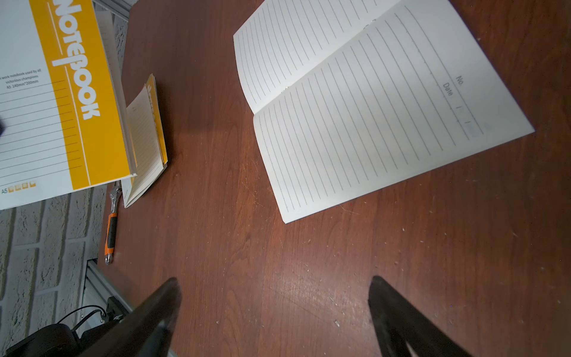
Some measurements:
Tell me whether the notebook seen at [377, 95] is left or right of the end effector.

right

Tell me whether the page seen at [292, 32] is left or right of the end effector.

right

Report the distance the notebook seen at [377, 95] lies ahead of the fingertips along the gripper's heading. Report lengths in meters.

0.129 meters

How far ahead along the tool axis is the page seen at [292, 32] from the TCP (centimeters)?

21.5 centimeters

